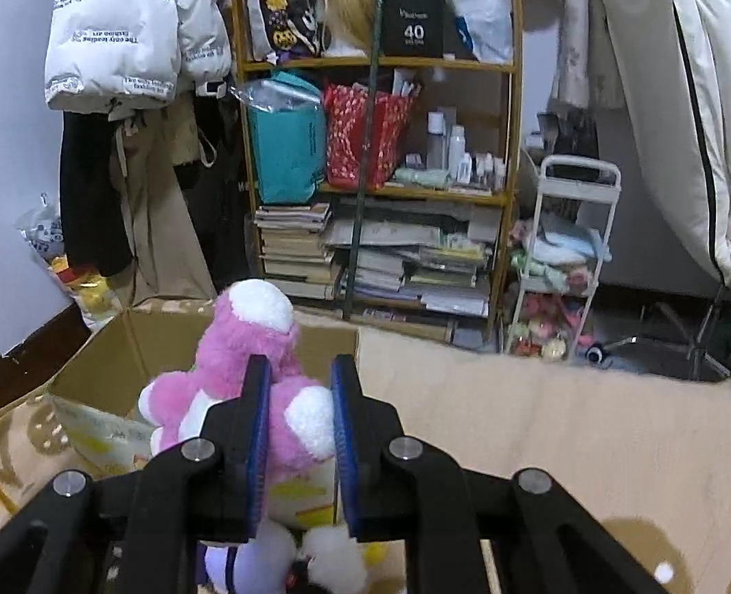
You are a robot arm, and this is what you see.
Does the photo show a wooden shelf? Answer in JSON.

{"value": true}

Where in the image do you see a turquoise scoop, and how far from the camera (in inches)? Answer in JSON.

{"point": null, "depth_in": null}

Give a pixel on a beige patterned rug, and its distance along the optical axis in inches. Answer in JSON.

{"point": [611, 457], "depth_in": 14.8}

What's the distance from my viewpoint to the surface at (x=262, y=242), in inches? Answer in JSON.

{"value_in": 45.1}

How far back from the lens is the white cart, in inches? Answer in JSON.

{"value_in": 35.5}

